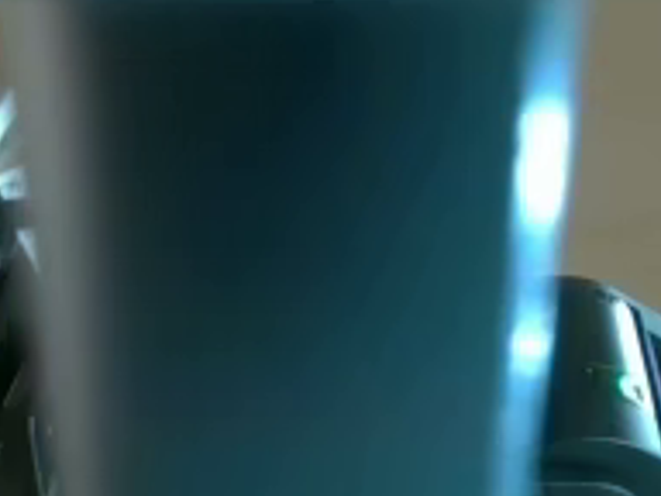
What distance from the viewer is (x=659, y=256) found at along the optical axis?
3.363 feet

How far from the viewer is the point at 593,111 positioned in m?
0.983

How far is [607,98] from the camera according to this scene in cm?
97.8

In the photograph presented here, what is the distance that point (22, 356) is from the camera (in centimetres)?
32.9

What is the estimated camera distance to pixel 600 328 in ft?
1.150
